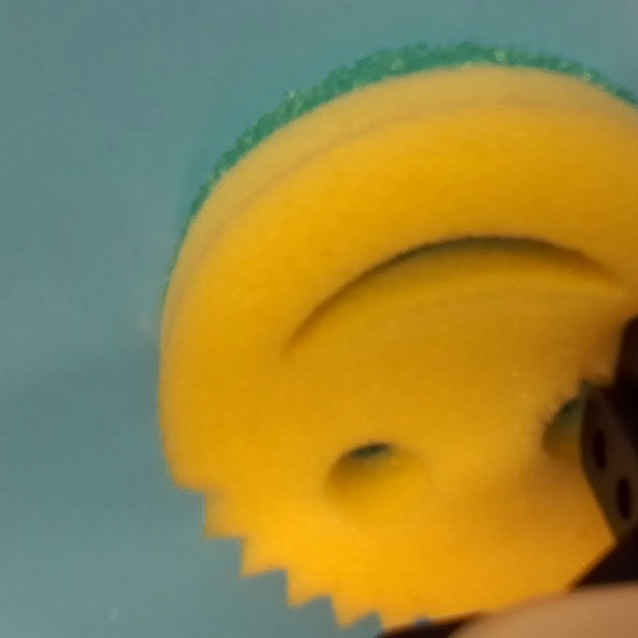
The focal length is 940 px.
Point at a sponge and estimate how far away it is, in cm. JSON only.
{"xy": [460, 213], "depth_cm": 13.8}
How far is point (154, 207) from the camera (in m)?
0.171
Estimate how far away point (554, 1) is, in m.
0.152
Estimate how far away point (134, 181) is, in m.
0.169
